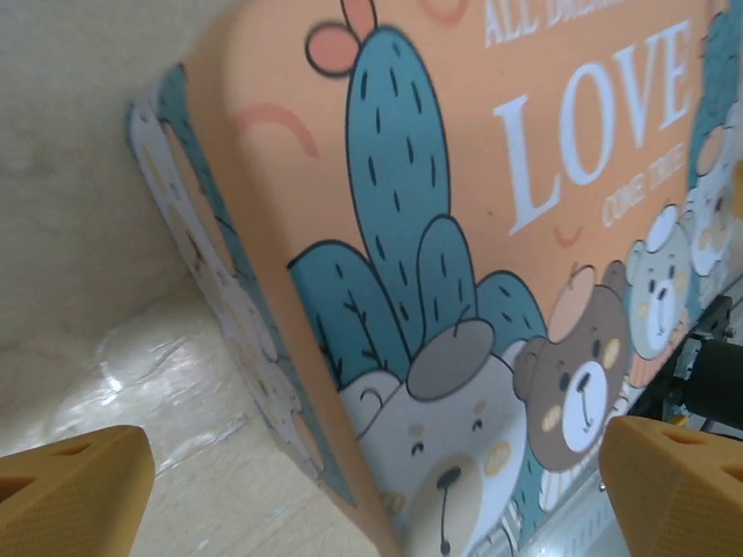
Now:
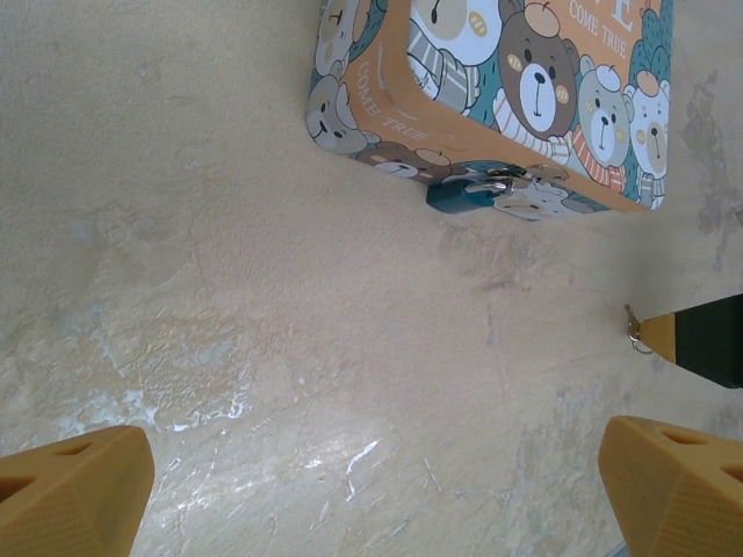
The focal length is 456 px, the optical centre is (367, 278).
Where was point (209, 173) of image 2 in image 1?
out of view
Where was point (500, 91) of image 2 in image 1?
moved
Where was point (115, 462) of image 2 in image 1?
on the gripper
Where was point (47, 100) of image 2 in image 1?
out of view
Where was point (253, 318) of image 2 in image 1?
out of view
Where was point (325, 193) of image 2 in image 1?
out of view
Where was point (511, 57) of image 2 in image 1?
moved
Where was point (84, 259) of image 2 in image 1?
out of view
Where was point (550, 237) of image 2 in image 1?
out of view
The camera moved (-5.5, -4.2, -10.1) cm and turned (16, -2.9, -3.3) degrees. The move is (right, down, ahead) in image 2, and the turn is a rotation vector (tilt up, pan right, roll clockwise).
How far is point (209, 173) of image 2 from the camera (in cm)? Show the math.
Same point in image 1: out of view, so can't triangulate
Depth ≈ 17.6 cm
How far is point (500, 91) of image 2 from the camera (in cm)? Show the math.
Same point in image 1: it moved, so can't triangulate
Depth ≈ 16.3 cm
